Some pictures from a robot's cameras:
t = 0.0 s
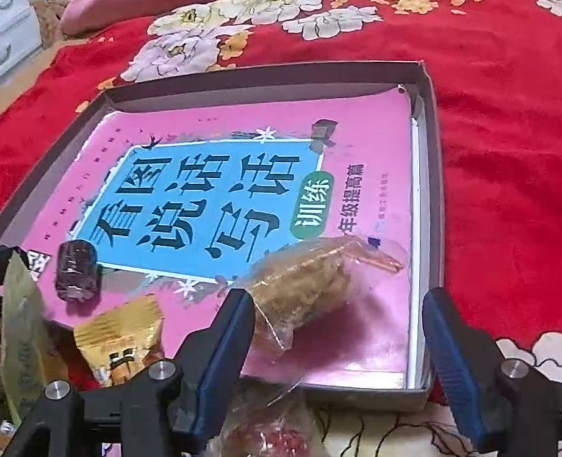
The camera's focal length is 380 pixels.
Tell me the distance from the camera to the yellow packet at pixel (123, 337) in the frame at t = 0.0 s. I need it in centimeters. 12.6 cm
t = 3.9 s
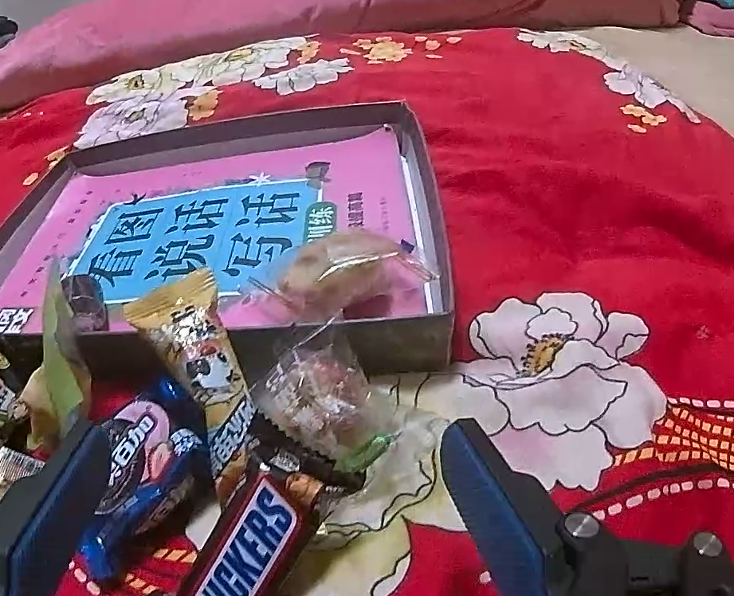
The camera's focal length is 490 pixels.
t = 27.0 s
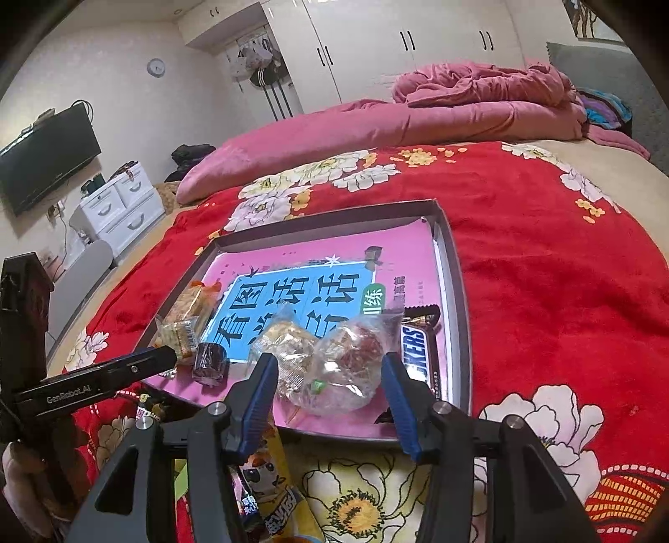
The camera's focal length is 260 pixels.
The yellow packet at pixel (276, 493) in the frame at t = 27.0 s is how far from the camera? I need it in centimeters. 9.0 cm
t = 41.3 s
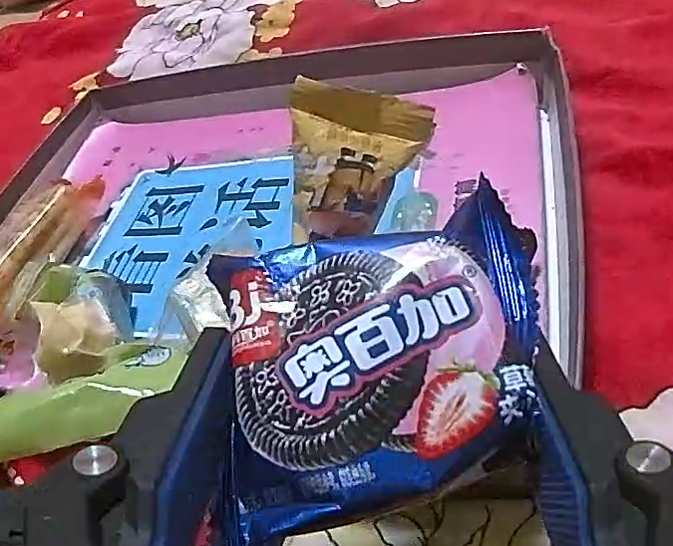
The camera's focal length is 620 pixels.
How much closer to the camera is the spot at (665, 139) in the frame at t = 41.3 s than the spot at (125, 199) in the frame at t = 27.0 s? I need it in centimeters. 88.5 cm
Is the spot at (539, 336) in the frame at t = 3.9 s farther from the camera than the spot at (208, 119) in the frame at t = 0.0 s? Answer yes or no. no
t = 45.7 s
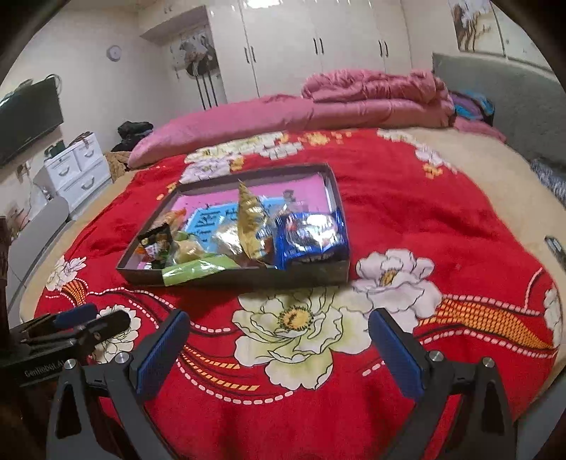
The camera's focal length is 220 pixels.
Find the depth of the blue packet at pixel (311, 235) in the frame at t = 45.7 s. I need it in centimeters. 19.8 cm
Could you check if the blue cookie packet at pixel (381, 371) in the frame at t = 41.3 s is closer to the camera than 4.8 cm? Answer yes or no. no
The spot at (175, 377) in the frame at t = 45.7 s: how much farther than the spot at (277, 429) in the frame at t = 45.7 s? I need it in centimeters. 3.9 cm
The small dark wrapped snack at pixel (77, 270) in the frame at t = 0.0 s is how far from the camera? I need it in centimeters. 19.2 cm
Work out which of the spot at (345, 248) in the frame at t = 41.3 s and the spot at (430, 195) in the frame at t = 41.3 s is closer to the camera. the spot at (345, 248) in the frame at t = 41.3 s
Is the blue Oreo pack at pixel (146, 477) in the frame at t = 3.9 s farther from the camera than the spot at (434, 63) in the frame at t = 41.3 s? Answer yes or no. no
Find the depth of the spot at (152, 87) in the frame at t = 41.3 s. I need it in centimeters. 37.6 cm
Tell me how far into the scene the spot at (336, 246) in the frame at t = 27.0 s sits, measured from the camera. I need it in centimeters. 27.9 cm
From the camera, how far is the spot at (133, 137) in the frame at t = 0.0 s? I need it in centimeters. 30.9 cm
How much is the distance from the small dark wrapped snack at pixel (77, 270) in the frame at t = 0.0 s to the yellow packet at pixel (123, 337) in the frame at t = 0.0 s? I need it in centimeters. 9.0 cm
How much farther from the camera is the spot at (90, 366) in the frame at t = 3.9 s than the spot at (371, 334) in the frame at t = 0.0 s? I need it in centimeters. 5.7 cm
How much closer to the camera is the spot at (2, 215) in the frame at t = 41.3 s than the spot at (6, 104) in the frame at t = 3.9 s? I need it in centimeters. 33.6 cm
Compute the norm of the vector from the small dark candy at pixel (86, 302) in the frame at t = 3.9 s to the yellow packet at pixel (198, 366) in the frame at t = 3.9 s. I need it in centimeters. 11.2 cm
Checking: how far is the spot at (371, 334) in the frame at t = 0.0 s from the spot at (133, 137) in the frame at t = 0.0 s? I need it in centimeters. 26.2 cm
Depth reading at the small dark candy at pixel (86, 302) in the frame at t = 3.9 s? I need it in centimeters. 23.0 cm
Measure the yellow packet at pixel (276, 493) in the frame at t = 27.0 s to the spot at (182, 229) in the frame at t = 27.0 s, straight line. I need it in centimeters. 58.6 cm
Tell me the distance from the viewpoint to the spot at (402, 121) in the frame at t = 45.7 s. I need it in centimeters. 64.9 cm
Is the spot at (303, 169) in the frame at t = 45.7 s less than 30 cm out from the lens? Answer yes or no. no
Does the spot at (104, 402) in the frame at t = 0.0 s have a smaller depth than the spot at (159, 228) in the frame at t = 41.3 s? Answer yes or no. yes
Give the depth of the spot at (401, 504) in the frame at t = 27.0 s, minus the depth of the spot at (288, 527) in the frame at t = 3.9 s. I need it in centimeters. -4.1 cm
